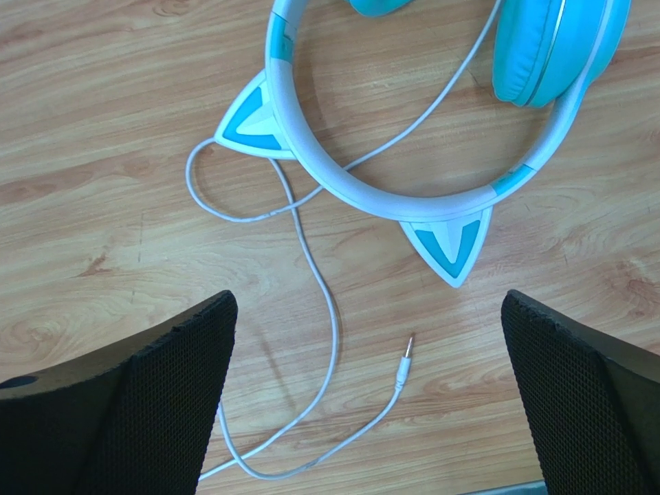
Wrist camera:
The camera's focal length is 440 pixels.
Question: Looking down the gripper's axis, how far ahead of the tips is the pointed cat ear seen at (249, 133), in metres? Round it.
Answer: 0.14 metres

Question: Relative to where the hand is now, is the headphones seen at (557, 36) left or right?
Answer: right

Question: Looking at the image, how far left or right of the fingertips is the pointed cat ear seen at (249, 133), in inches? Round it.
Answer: left: 3 inches

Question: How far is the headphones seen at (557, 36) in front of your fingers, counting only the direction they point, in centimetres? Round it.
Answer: 12 centimetres

